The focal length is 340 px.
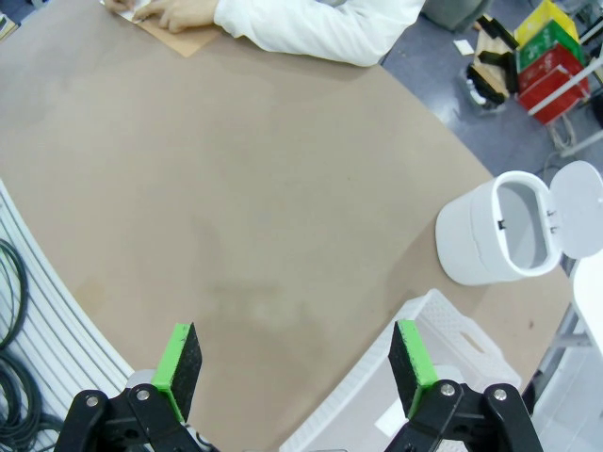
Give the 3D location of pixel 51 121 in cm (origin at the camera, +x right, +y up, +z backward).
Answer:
(-39.9, 17.8, -41.8)

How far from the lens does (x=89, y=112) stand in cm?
43.2

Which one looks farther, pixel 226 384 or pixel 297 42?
pixel 297 42

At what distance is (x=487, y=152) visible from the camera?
5.347 feet

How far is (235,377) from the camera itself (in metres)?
0.397

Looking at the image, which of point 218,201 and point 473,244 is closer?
point 473,244

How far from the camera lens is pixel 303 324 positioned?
425 mm

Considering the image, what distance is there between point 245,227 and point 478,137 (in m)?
1.651

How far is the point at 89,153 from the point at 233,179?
0.223 m

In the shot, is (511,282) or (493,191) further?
(511,282)

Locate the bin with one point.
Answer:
[476,249]

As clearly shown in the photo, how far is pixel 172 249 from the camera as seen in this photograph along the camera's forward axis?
41.6cm

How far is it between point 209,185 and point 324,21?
300 millimetres

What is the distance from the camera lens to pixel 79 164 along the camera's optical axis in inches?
16.33

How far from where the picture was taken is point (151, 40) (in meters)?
0.474

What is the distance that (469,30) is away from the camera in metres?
1.842

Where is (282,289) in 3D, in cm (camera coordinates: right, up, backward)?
(-2.6, -7.1, -43.0)

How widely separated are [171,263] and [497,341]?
1.626ft
